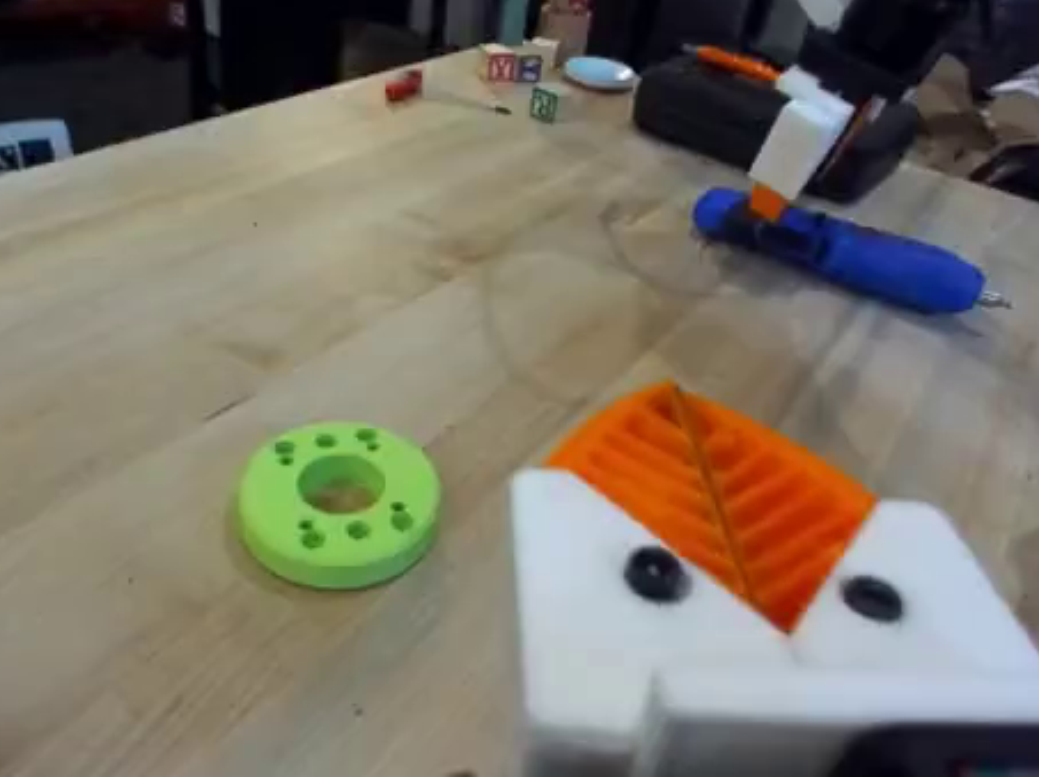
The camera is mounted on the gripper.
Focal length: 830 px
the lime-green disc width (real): 88mm.
